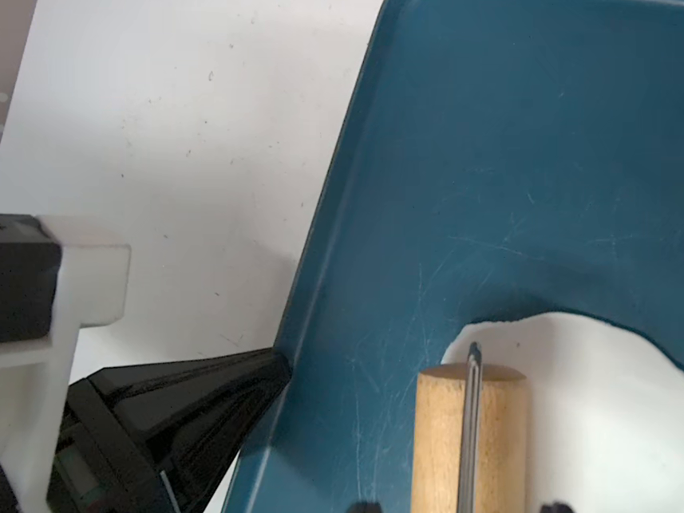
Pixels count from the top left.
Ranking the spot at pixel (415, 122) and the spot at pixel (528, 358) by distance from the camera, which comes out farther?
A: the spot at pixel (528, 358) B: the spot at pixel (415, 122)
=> B: the spot at pixel (415, 122)
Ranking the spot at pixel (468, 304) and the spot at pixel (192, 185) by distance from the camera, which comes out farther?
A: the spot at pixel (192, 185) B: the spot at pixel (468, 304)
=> A: the spot at pixel (192, 185)
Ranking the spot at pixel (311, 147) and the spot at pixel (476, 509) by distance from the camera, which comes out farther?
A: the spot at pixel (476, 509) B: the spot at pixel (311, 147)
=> B: the spot at pixel (311, 147)
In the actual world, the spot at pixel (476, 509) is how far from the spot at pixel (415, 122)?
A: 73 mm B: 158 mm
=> B: 158 mm
